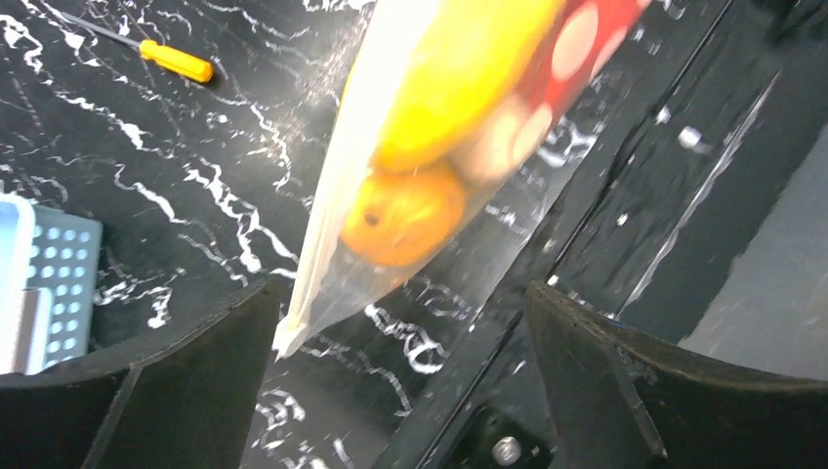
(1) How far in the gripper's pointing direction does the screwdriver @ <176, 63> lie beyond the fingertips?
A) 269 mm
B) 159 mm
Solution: A
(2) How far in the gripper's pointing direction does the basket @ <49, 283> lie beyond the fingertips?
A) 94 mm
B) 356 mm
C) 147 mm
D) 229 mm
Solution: A
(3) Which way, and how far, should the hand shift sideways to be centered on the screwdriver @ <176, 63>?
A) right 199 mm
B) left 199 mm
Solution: B
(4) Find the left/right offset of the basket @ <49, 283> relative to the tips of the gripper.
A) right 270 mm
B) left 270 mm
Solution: B
